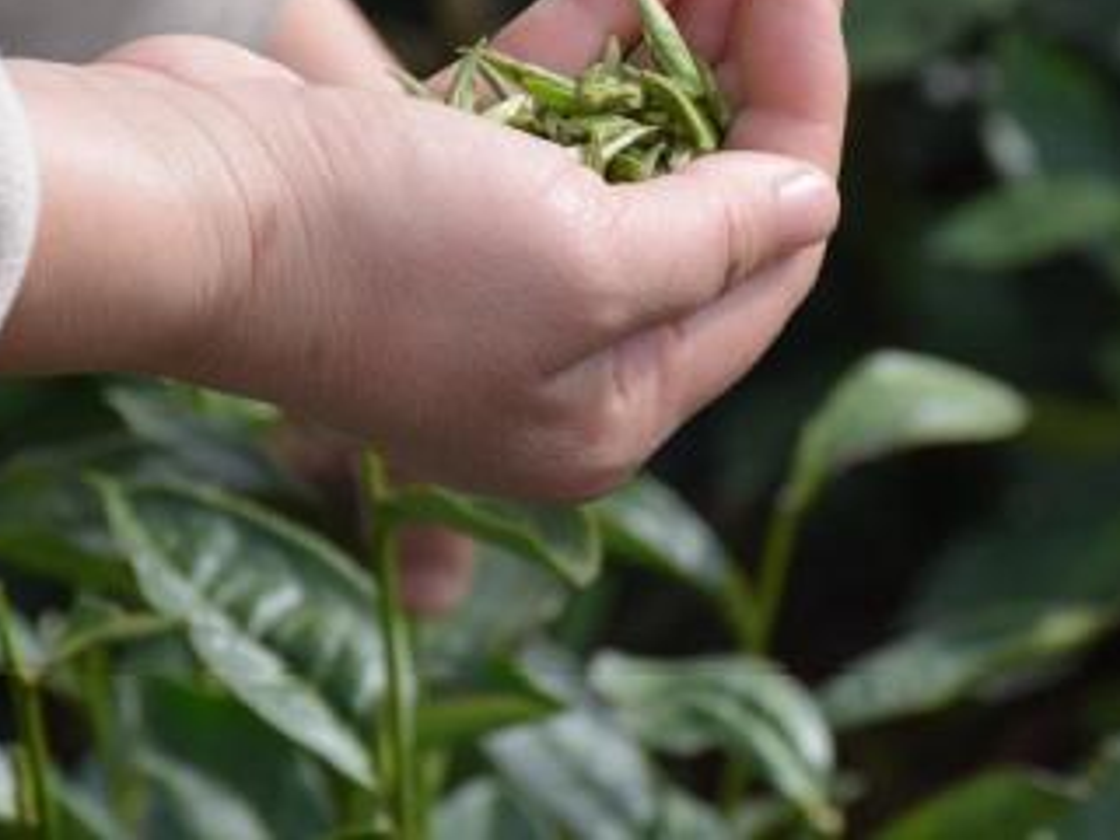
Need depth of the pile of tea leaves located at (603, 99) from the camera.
about 39.8 inches
